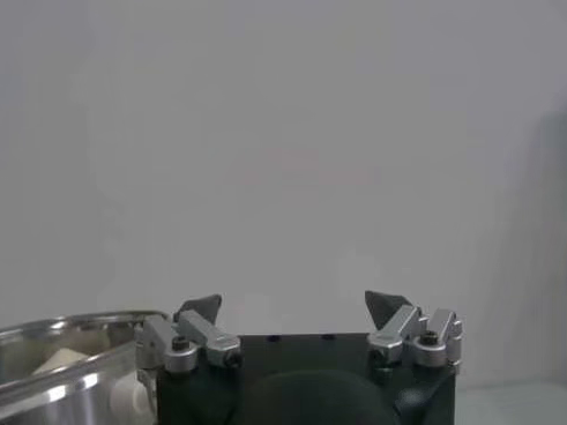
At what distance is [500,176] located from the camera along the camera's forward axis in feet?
1.933

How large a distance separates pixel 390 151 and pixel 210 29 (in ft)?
1.156

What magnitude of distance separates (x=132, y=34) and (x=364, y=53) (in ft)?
1.249

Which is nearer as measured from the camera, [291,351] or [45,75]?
[291,351]

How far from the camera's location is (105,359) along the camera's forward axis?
248 millimetres

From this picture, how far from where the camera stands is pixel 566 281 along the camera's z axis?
578 millimetres

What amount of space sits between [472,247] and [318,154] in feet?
0.924

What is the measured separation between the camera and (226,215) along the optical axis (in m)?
0.613

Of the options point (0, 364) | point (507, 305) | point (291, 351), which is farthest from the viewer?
point (507, 305)

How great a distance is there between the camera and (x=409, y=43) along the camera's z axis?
23.76 inches

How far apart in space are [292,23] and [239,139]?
202mm

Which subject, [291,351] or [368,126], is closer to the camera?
[291,351]

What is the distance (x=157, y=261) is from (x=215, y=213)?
12.0cm

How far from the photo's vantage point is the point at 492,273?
584 mm

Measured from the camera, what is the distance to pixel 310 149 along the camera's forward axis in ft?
1.994

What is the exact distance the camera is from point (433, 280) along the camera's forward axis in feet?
1.930

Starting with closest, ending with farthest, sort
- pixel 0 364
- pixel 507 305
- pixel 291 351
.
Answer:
pixel 291 351
pixel 0 364
pixel 507 305

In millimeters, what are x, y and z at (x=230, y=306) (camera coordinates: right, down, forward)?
(-84, 149, 601)

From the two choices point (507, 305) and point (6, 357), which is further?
point (507, 305)

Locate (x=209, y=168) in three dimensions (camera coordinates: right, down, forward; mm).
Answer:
(-119, -71, 615)

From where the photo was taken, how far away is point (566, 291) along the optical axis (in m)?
0.578

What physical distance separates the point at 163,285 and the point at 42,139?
1.015ft

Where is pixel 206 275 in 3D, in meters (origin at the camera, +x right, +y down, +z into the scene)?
(-0.124, 0.101, 0.608)
